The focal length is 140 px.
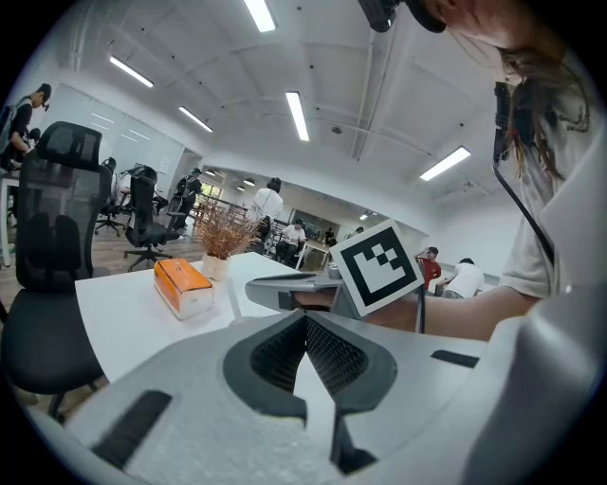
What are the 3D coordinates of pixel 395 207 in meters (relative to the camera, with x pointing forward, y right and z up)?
(3.431, 2.443, 0.911)

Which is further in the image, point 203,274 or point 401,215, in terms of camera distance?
point 401,215

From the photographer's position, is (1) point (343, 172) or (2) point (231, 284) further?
(1) point (343, 172)

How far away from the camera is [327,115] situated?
247.8cm

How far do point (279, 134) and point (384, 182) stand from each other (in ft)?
11.08

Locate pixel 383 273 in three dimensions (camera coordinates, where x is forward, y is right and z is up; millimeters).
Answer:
(111, 68, -27)

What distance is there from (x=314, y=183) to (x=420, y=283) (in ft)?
13.18

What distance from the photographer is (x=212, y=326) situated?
0.26 m

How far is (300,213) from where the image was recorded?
16.318 ft

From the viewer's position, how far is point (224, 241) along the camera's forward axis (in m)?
0.38

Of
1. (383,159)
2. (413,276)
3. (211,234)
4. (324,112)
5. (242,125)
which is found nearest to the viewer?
(413,276)

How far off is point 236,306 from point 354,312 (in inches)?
14.41

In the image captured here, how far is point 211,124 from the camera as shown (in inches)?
146.58

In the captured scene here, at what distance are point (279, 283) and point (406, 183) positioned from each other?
4.55 metres

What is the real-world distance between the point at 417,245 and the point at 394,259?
16.020 feet

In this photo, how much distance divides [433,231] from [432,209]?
0.62m

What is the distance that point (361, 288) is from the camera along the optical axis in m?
0.11

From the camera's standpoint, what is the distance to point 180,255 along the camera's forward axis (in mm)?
1925

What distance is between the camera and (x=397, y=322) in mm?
131

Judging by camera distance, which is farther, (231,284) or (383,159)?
(383,159)

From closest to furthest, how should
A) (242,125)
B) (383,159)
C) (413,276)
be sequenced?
1. (413,276)
2. (383,159)
3. (242,125)

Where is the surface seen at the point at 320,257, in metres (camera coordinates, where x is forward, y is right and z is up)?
(5.215, 0.583, -0.574)

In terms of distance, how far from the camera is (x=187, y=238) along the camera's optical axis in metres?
2.71
